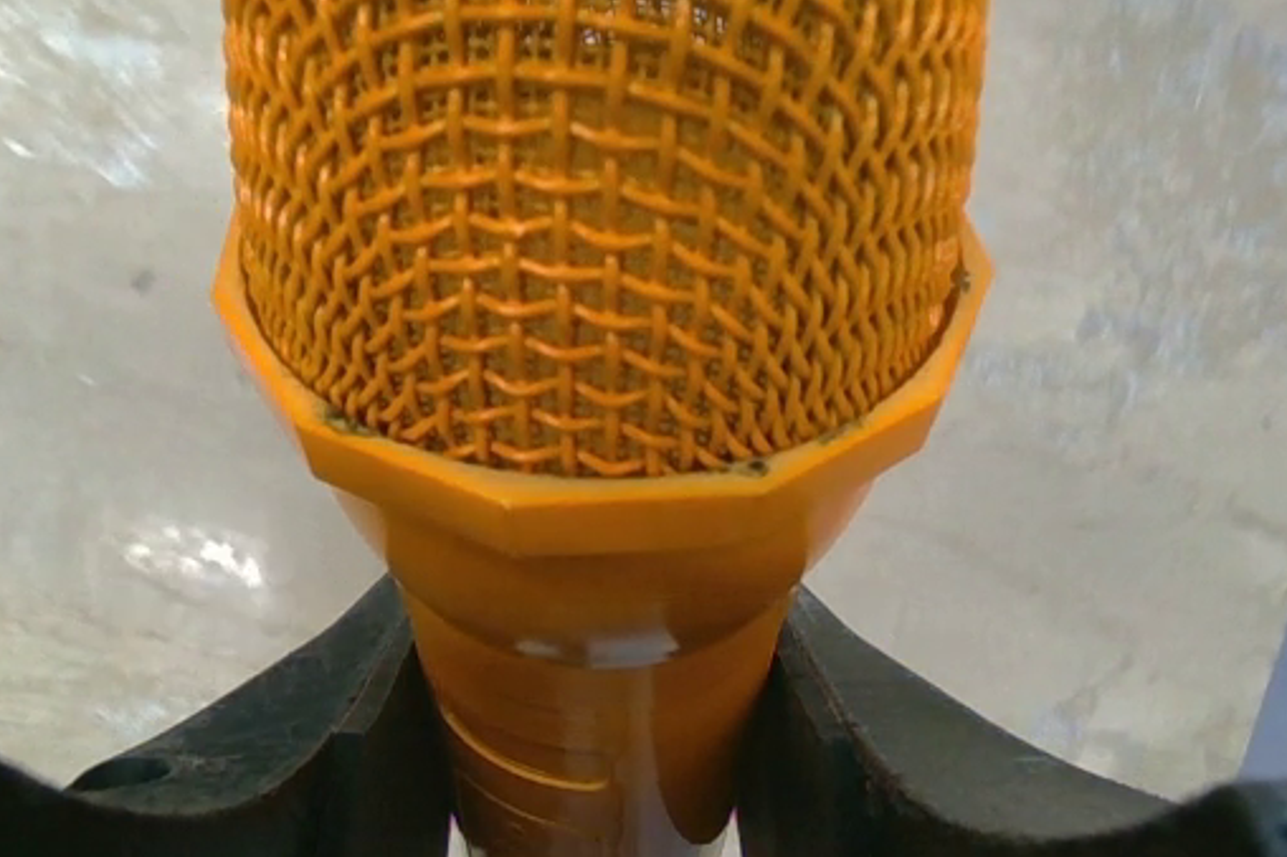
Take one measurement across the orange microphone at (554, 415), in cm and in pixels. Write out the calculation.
Real span ~ 4.1 cm
Edges: (285, 415), (933, 415)
Span in pixels = 933 - 285 = 648 px
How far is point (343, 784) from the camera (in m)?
0.078
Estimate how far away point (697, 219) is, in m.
0.061
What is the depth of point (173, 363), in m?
0.247
